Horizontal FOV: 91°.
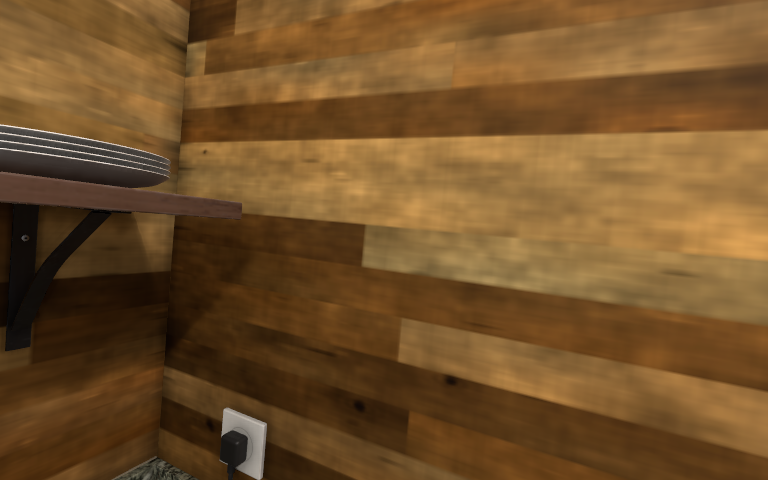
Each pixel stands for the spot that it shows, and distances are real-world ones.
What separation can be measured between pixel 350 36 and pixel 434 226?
280 mm

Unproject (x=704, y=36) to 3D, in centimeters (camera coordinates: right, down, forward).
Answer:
(28.9, -18.4, 33.9)

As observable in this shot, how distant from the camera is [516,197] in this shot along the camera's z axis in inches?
16.03

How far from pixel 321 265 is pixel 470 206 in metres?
0.217

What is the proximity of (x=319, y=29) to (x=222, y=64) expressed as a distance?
188 millimetres

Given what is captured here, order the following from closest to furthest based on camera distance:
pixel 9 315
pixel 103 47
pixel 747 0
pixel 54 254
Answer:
1. pixel 747 0
2. pixel 54 254
3. pixel 9 315
4. pixel 103 47

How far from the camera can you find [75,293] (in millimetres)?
526

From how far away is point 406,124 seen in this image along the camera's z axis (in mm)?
464

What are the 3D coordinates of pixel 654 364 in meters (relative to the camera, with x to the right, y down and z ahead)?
(0.254, 0.117, 0.353)

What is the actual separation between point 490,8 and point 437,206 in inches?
8.98

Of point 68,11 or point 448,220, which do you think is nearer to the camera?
point 448,220

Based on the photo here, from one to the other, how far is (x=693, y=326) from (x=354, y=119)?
16.83 inches

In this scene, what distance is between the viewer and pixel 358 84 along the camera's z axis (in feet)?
1.619

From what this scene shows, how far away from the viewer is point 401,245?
0.465 m

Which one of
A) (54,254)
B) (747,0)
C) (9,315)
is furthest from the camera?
(9,315)

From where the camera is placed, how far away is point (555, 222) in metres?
0.390

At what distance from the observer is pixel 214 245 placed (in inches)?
23.88

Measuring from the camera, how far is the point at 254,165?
1.873 feet

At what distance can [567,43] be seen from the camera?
387 millimetres

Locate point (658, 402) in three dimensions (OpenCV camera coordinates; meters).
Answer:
(0.257, 0.152, 0.351)

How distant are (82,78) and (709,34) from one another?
72.3cm

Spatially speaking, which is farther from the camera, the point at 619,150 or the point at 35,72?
the point at 35,72

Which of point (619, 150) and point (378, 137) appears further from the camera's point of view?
point (378, 137)
